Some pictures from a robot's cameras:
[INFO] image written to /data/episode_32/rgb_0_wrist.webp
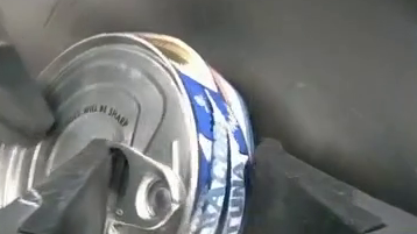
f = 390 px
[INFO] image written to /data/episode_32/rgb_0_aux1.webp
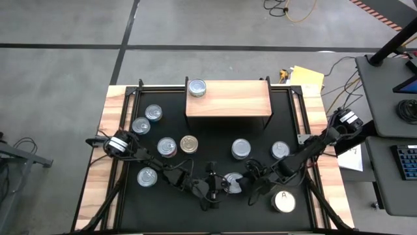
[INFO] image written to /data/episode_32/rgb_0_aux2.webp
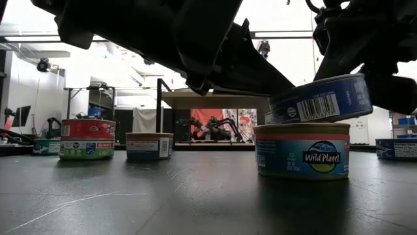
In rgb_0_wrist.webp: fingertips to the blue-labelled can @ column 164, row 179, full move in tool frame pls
left 0.8 centimeters, then down 0.0 centimeters, then back 0.8 centimeters
